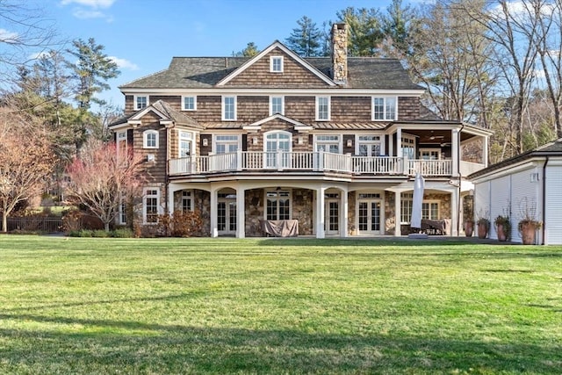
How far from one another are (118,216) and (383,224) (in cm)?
1308

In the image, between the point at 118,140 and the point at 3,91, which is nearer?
the point at 3,91

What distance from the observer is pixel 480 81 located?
35281mm

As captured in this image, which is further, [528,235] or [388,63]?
[388,63]

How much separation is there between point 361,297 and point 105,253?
26.8ft

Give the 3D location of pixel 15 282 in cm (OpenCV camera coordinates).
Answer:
(-428, 153, 804)

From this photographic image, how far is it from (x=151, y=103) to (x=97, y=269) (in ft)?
57.7

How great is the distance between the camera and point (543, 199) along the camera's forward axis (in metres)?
15.9

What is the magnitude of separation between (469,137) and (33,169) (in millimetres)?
22875

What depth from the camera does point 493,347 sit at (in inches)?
181

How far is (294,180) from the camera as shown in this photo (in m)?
21.2

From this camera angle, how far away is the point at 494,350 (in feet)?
14.8

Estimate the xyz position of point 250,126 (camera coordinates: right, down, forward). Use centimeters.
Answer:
(-149, -297, 2445)

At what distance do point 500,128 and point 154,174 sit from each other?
89.5ft

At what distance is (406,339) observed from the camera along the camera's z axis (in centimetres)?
484

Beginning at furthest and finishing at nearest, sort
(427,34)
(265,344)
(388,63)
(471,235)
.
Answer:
(427,34)
(388,63)
(471,235)
(265,344)

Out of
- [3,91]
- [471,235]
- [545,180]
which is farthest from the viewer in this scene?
[471,235]

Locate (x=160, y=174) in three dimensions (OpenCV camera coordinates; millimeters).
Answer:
(-5809, -634, 23984)

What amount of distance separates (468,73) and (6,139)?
97.5 ft

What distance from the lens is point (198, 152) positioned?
82.8ft

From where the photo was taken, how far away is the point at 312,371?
3947mm

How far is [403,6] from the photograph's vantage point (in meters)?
40.2

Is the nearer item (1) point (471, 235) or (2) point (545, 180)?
(2) point (545, 180)
